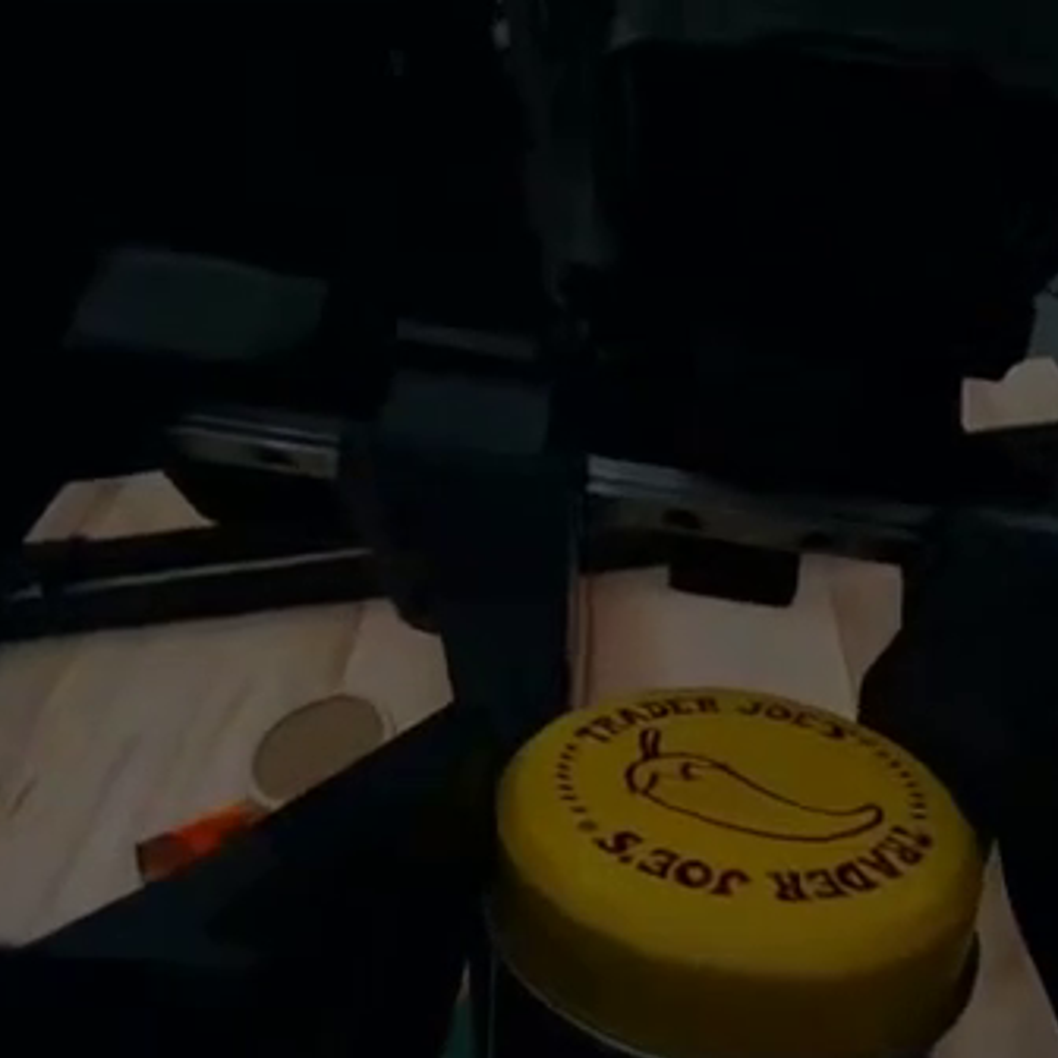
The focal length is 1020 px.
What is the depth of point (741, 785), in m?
0.101
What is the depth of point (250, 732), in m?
0.556
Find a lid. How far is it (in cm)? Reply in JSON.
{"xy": [732, 873], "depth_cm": 8.9}
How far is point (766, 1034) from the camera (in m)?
0.084
